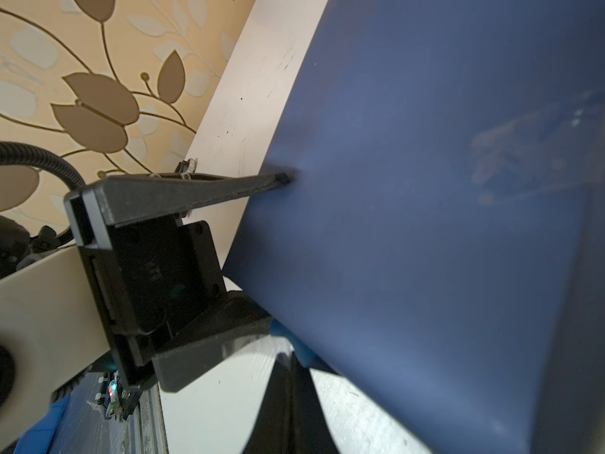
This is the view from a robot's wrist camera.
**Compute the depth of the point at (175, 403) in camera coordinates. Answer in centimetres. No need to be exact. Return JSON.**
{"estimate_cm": 28}

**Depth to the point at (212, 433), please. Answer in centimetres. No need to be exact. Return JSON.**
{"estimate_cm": 22}

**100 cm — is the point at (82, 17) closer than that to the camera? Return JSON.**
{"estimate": true}

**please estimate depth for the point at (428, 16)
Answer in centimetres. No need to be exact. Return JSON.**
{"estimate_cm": 9}

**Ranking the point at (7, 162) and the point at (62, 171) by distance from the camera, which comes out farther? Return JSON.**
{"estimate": "point at (62, 171)"}

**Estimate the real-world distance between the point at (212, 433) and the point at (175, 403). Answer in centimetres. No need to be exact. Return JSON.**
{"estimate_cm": 8}

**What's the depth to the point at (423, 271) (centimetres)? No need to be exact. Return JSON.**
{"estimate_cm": 7}

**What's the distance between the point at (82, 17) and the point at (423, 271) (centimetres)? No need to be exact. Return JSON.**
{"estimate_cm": 74}

